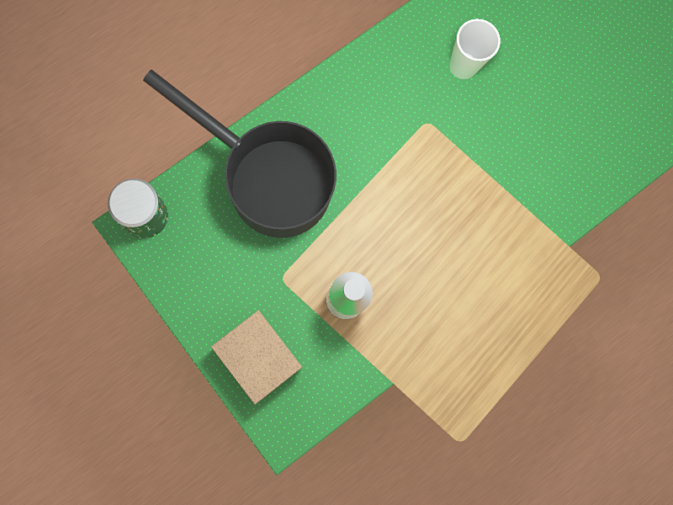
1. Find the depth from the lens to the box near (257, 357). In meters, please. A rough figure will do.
1.19 m
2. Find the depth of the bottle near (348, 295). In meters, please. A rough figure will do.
1.09 m
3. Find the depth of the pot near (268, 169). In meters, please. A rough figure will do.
1.29 m
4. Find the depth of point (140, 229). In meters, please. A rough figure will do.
1.18 m
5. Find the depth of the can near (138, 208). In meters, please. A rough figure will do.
1.16 m
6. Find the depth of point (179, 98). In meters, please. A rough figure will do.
1.18 m
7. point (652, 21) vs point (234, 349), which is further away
Point (652, 21)
